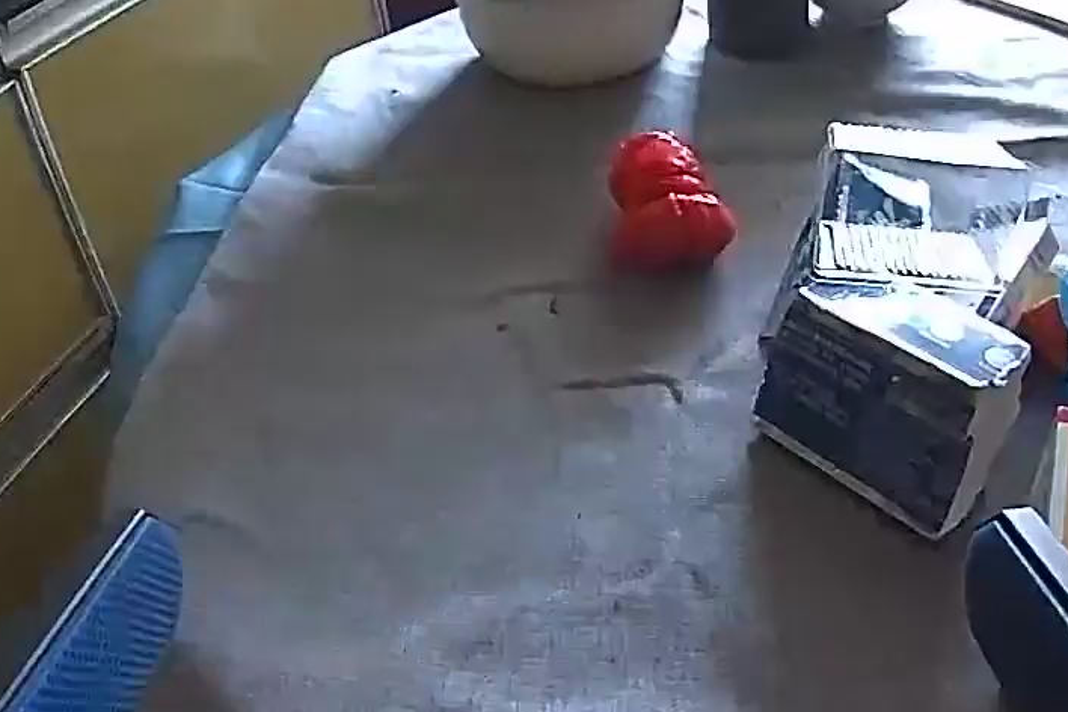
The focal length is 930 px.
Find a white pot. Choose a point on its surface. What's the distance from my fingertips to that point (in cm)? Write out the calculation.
Where the fingertips would meet: pixel (563, 491), depth ~ 13.1 cm
White pot: pixel (531, 29), depth ~ 59.2 cm
Forward = object depth - fingertip depth = 59.2 - 13.1 = 46.1 cm
Right of the fingertips ~ -2.1 cm
Down from the fingertips ~ -17.8 cm
Straight-line distance = sqrt(forward**2 + right**2 + down**2) = sqrt(46.1**2 + (-2.1)**2 + (-17.8)**2) = 49.5 cm
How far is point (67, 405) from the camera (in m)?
0.568
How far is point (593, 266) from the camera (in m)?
0.453
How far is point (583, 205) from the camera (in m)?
0.497
